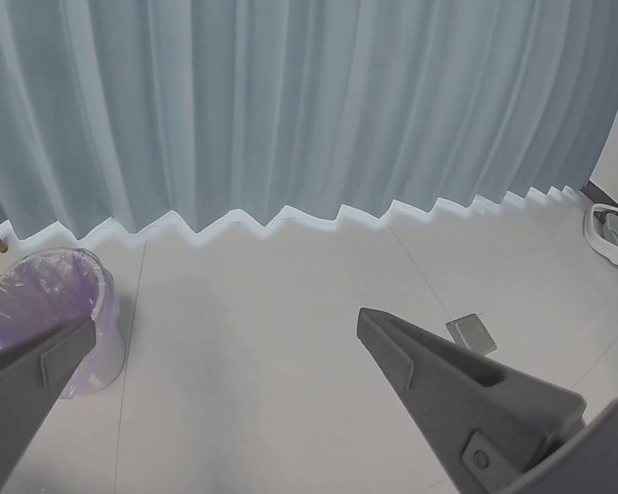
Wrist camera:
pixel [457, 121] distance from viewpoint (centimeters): 82.5
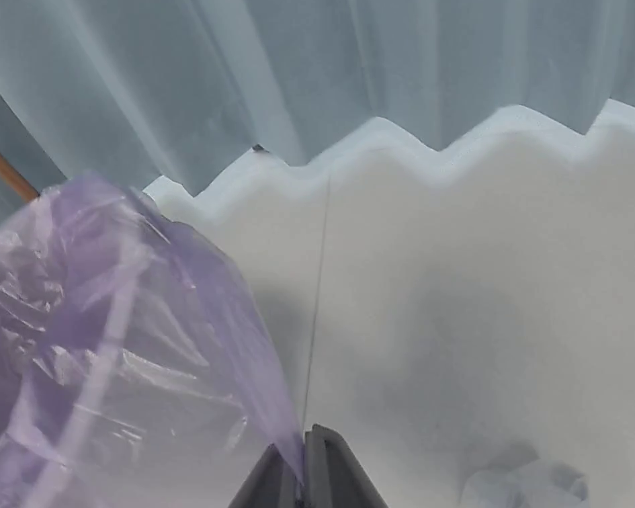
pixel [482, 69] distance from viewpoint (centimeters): 38.8
